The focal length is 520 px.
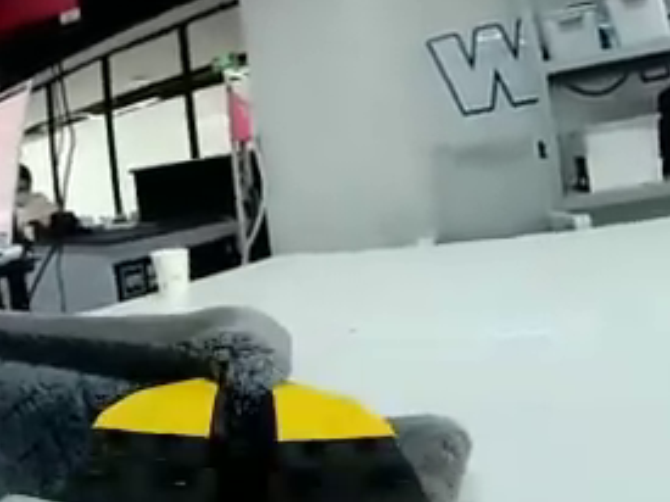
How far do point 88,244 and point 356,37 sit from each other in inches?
68.25

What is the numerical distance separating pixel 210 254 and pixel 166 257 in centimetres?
182.7

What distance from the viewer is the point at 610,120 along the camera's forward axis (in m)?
2.410

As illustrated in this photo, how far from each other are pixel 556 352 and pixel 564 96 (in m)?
2.464

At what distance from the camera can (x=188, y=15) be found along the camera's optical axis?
3.552 meters

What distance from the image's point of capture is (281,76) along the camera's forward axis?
276.5cm

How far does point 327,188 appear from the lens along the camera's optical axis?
2.767m

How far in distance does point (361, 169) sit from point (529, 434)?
2433 mm

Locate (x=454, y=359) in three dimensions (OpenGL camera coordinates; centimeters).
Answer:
(11.1, -10.2, -46.2)

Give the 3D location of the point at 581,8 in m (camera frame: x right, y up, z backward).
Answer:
(1.178, 1.010, -1.978)

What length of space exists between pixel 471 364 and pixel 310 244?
2403 millimetres

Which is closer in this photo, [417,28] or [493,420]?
[493,420]

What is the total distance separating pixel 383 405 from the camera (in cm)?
38.7

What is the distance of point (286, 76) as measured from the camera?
9.050 feet

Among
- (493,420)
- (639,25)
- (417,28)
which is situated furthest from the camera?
(417,28)

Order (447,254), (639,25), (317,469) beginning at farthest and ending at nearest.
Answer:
(639,25) > (447,254) > (317,469)

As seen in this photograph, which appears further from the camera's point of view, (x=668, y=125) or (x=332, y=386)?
(x=668, y=125)

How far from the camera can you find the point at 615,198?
74.99 inches

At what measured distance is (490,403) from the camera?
360 mm

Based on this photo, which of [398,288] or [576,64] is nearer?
[398,288]

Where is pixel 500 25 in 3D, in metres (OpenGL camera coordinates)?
(0.959, 1.171, -2.545)

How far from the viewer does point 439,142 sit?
2802mm

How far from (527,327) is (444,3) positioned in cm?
261.0
